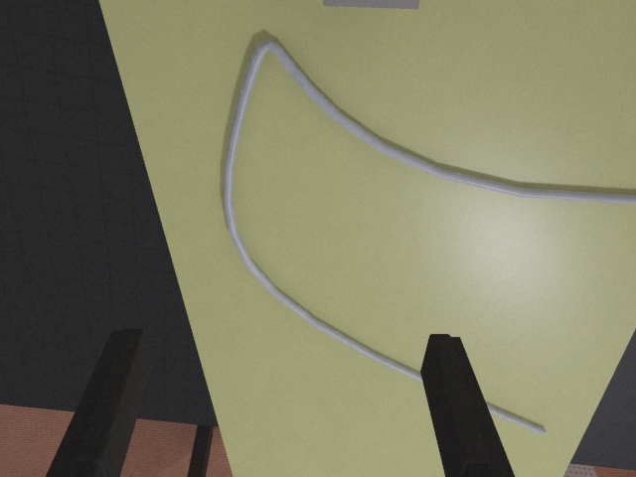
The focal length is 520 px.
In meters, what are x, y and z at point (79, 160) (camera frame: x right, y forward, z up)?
(-0.113, 0.243, 0.037)

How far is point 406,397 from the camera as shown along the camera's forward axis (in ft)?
1.170

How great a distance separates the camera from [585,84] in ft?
0.727

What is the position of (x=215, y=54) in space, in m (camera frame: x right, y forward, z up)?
(-0.042, 0.213, 0.076)

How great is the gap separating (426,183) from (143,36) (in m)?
0.142

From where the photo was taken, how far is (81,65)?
0.215 m

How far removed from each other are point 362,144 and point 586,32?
0.328 ft

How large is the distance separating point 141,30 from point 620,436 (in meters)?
0.416

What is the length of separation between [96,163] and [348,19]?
134 millimetres

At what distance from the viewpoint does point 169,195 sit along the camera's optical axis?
0.255 metres

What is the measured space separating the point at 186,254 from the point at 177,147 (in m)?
0.065

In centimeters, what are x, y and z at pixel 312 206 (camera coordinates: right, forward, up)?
(-0.3, 25.9, 1.6)

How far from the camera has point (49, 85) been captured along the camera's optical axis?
0.725 feet

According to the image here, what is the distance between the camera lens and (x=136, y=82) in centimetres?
22.0

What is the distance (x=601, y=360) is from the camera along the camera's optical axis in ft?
1.092

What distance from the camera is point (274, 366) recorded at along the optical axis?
336mm

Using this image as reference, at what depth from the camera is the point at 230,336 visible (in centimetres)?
31.8
